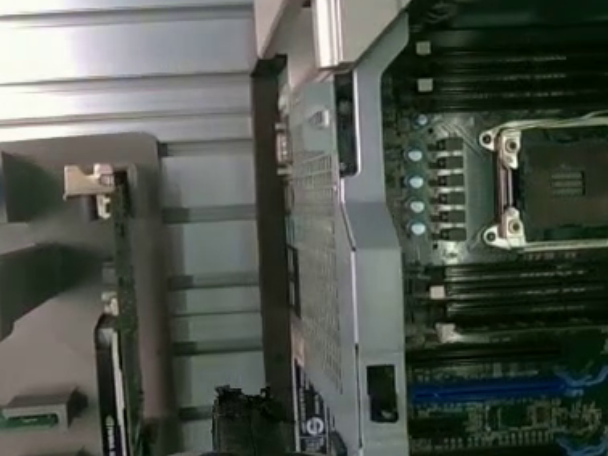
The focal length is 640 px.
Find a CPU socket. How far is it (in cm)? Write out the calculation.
Pixel: (566, 174)
Opposite edges: (559, 120), (567, 248)
Apparent span = √((567 - 559)² + (248 - 120)²) = 128 px
Actual span ≈ 7.4 cm
Distance = focal length · actual span / apparent span = 640 · 7.4 / 128 = 37.0 cm
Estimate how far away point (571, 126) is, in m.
0.363
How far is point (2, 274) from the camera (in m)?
0.240
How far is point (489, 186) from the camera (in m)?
0.364
